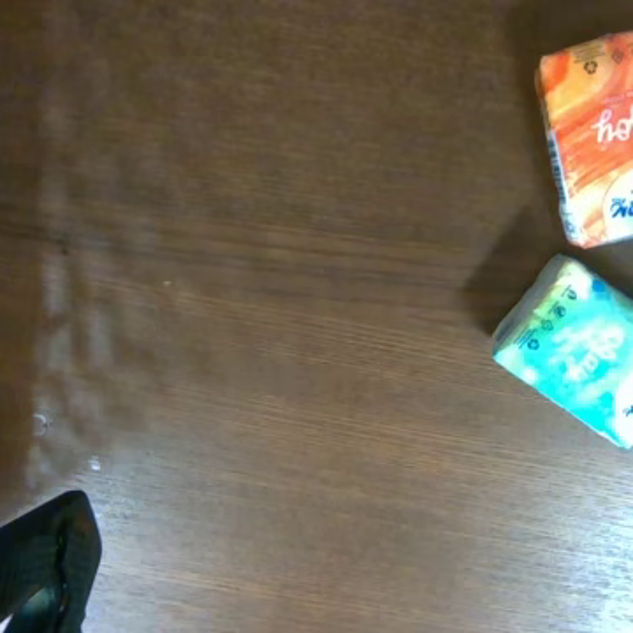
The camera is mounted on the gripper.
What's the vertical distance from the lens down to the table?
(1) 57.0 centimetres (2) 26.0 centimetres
(2)
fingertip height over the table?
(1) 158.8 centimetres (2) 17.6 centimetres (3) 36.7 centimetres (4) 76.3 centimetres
(2)
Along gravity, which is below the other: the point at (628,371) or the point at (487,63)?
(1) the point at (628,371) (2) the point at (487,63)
(2)
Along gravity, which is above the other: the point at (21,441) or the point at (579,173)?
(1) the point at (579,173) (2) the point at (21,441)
(1)
